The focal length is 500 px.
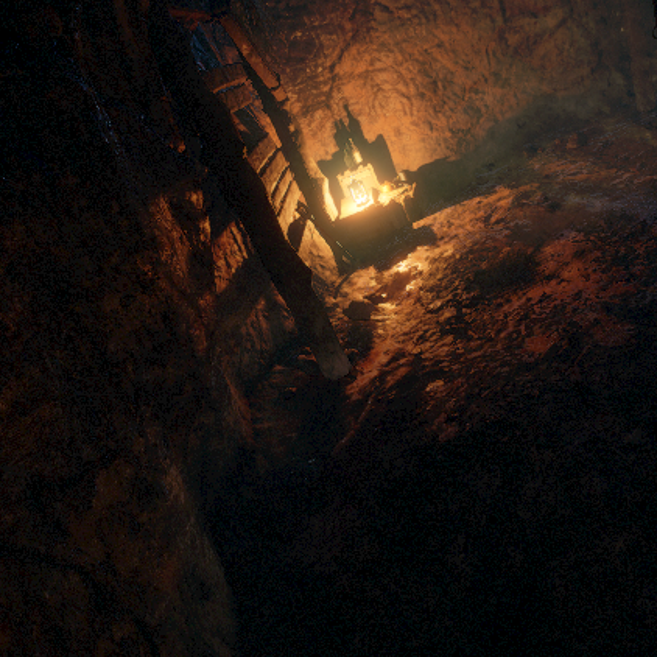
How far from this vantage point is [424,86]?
8.33 m

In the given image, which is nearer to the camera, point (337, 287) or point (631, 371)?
point (631, 371)

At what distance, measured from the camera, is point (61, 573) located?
8.18 feet

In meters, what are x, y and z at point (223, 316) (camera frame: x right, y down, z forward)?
(-1.15, -0.15, 5.56)

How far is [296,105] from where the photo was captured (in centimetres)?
879

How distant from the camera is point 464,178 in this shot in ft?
27.1

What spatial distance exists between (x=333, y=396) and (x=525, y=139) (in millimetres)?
6734

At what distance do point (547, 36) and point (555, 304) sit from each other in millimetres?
5854

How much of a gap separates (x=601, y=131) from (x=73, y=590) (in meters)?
9.34

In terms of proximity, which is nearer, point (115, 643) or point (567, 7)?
point (115, 643)

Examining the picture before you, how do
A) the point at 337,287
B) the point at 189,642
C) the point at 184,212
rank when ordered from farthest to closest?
1. the point at 337,287
2. the point at 184,212
3. the point at 189,642

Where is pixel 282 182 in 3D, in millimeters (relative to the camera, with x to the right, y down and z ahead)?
(-624, -1990, 6611)

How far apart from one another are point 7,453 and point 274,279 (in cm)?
292

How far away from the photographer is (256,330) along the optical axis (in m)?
6.03

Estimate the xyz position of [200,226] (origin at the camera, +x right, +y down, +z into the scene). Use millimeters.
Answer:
(-1187, -955, 4576)

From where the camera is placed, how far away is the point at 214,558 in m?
4.01

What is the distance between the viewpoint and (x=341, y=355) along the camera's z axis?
5.52 meters

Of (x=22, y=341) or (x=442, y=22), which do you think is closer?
(x=22, y=341)

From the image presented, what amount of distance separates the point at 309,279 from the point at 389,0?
224 inches

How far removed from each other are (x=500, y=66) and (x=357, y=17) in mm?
2707

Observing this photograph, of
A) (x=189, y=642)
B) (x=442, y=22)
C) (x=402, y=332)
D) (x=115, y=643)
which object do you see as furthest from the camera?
(x=442, y=22)

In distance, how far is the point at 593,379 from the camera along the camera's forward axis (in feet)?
13.0

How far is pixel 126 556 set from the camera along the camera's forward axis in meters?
3.04
